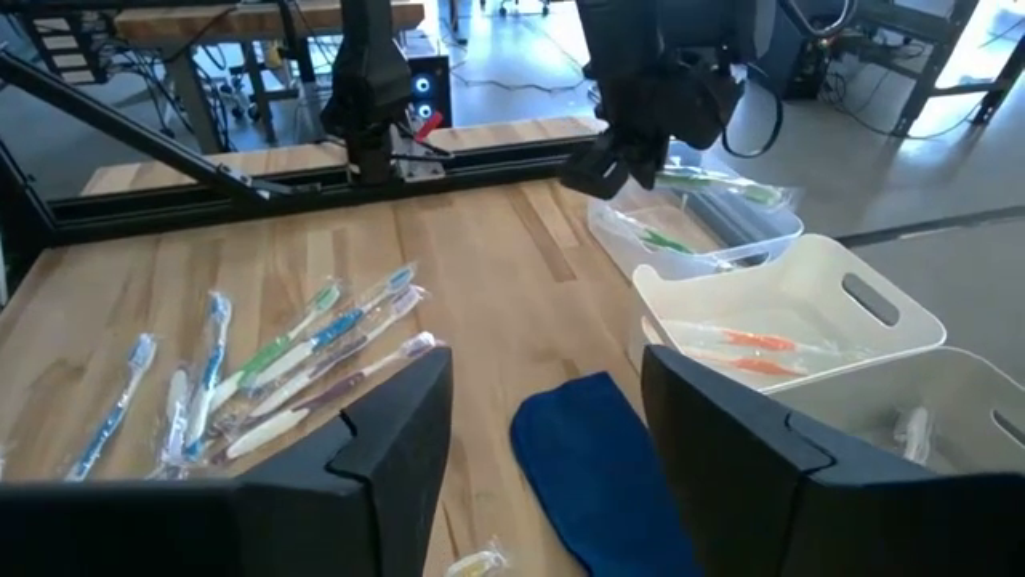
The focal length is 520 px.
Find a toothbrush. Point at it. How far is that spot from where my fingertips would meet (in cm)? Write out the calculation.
Where the fingertips would meet: pixel (560, 372), depth ≈ 10.9 cm
Toothbrush: pixel (361, 375), depth ≈ 42.6 cm
Forward = object depth − fingertip depth = 42.6 − 10.9 = 31.7 cm
Right of the fingertips ≈ -13.2 cm
Down from the fingertips ≈ 5.7 cm
Total distance = √(forward² + right² + down²) = √(31.7² + (-13.2)² + 5.7²) = 34.8 cm
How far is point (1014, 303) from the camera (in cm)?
176.1
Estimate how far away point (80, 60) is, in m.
1.386
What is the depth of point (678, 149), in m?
0.657
